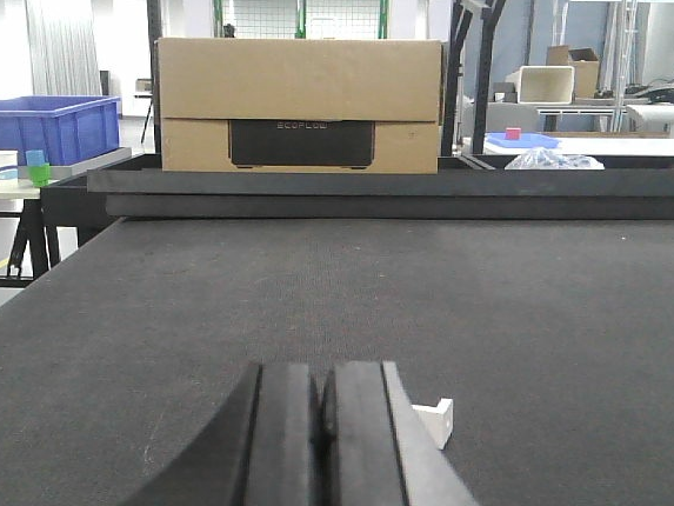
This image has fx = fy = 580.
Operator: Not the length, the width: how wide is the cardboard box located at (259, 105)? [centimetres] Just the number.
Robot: 20.5
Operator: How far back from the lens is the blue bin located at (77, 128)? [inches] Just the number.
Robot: 61.2
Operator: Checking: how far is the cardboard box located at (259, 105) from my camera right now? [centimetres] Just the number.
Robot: 93.2
